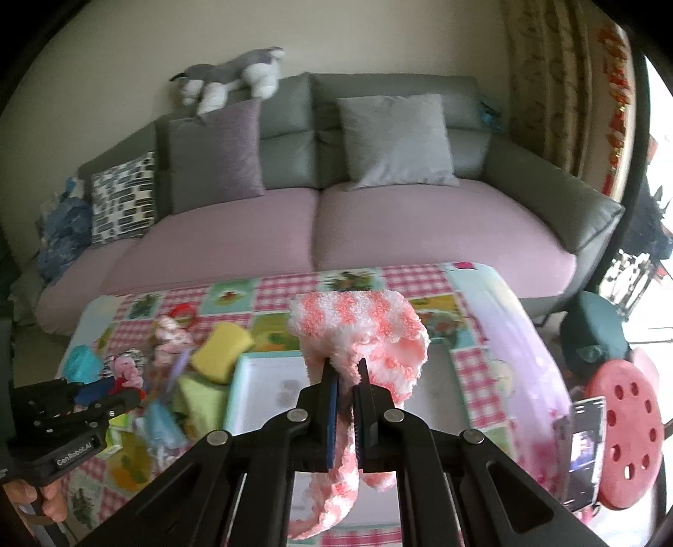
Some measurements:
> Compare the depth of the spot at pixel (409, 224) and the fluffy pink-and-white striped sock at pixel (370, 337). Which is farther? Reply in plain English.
As for the spot at pixel (409, 224) and the fluffy pink-and-white striped sock at pixel (370, 337), the farther away is the spot at pixel (409, 224).
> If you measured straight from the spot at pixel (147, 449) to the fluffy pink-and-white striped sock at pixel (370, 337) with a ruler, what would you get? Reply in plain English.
The Euclidean distance from the spot at pixel (147, 449) to the fluffy pink-and-white striped sock at pixel (370, 337) measures 40.3cm.
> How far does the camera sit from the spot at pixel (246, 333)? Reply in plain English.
Measured from the camera, the spot at pixel (246, 333) is 38.1cm away.
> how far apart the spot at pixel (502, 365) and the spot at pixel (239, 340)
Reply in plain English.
Going straight from the spot at pixel (502, 365) to the spot at pixel (239, 340) covers 39.7cm.
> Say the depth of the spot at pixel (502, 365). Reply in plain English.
Looking through the camera, the spot at pixel (502, 365) is about 31.7cm away.
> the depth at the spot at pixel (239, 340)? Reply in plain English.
As far as I can tell, the spot at pixel (239, 340) is 37.1cm from the camera.
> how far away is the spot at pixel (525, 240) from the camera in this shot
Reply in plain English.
As far as I can tell, the spot at pixel (525, 240) is 57.0cm from the camera.
